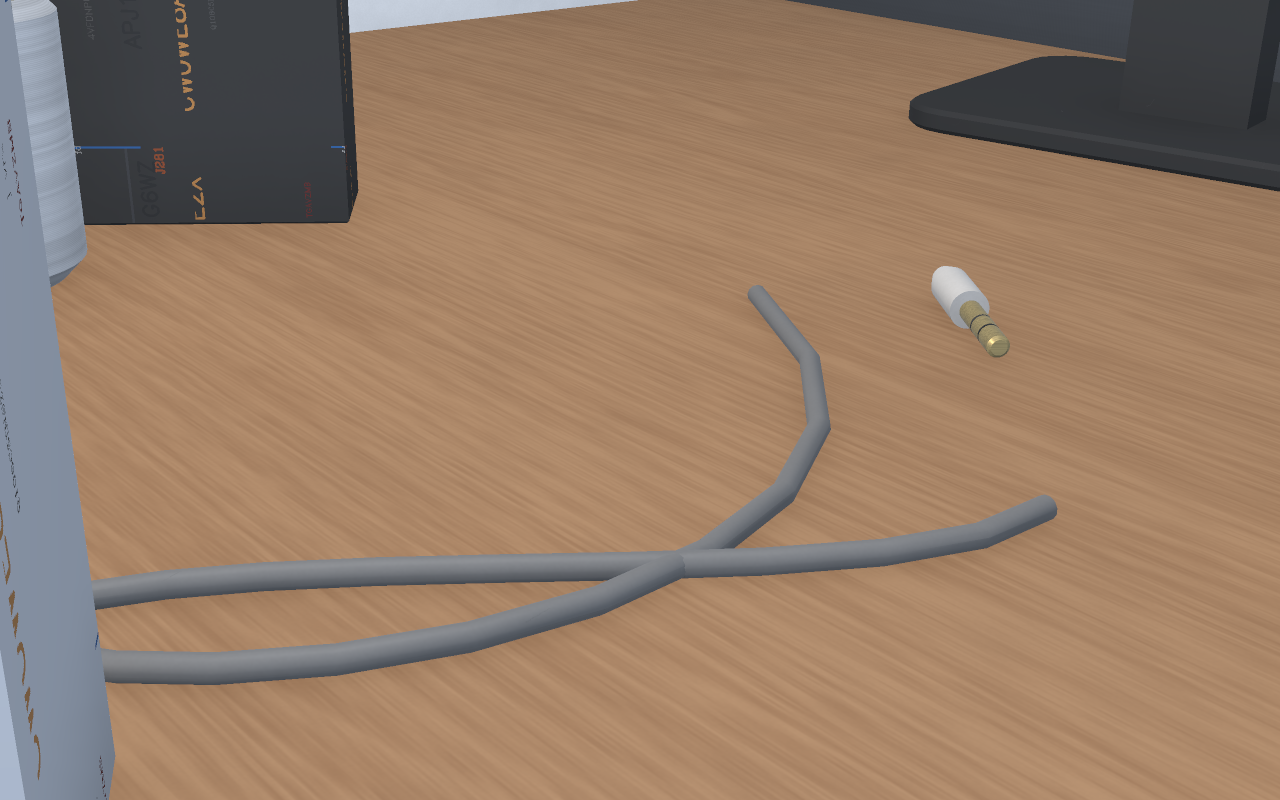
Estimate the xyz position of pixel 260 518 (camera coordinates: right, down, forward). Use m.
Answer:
(-0.080, 0.025, 0.324)

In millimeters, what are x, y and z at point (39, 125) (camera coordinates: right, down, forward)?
(-169, -77, 434)

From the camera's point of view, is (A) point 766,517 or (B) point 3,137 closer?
(B) point 3,137

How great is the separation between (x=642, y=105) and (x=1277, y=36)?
272 mm

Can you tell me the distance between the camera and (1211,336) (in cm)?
43.6

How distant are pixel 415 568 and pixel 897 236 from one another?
274 millimetres

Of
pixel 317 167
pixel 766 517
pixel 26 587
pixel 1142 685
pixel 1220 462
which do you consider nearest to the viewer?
pixel 26 587

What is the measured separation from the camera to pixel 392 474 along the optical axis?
344 millimetres

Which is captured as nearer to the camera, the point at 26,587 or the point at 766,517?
the point at 26,587

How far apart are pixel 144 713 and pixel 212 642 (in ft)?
0.076

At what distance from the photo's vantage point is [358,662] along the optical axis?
26.8 centimetres

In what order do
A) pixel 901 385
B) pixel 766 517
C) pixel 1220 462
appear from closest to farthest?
pixel 766 517 < pixel 1220 462 < pixel 901 385

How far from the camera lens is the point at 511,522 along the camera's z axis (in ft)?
1.063

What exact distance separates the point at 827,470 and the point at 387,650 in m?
0.122

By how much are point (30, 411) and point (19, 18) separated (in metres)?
0.268

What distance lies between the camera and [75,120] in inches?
19.75

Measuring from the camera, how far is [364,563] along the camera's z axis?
0.970 ft

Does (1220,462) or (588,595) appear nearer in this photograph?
(588,595)

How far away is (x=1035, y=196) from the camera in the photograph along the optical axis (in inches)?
22.50

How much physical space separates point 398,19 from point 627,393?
60.5cm

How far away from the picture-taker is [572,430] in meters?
0.368

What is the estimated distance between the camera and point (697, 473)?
34.8 centimetres

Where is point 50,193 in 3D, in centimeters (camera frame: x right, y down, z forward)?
(-16.9, -5.9, 44.2)
